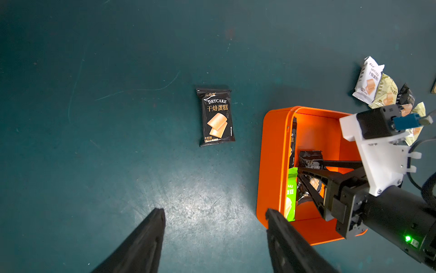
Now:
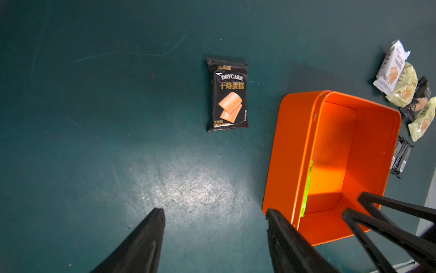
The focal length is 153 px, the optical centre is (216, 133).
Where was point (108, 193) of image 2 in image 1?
[120, 201]
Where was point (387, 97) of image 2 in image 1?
[370, 106]
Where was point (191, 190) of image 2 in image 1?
[189, 198]
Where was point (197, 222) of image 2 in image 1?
[196, 227]
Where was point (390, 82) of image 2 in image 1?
[368, 92]
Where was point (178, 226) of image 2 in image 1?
[179, 231]
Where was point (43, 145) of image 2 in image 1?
[72, 163]
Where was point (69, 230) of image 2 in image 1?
[89, 232]
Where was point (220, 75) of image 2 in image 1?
[207, 100]
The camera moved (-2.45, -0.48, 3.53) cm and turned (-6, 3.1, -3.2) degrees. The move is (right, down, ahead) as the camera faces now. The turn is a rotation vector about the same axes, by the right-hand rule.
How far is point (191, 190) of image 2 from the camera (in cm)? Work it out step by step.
In image 1: (189, 198)
Lens distortion: small
Corrected for the turn = (189, 198) rotated by (6, -3.1, 3.2) degrees = (178, 179)
Shift in x = 178 − 191 = -13 px
Pixels from centre = 178 − 216 = -38 px
Depth = (focal length × move right − pixels from centre × move ahead) ÷ shift = (153 × (-2.45) − (-38) × 3.53) ÷ (-13) = (-374.85 − (-134.14)) ÷ (-13) = -240.71 ÷ (-13) = 18.5 cm
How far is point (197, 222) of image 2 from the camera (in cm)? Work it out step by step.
In image 1: (196, 227)
Lens distortion: small, but non-square pixels can throw off triangulation
Estimated depth ≈ 19.6 cm
